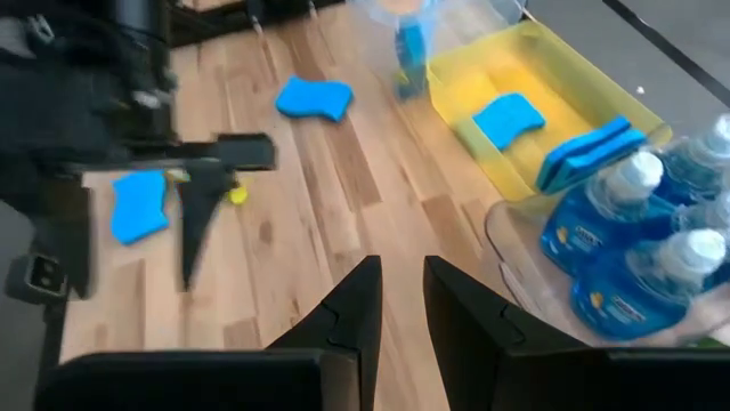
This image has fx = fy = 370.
* **finger alignment to the bottle located at (637, 289):** 20 cm to the right and 11 cm down
* **the bottle located at (637, 289) forward offset from the fingertips along the approach axis:** 15 cm
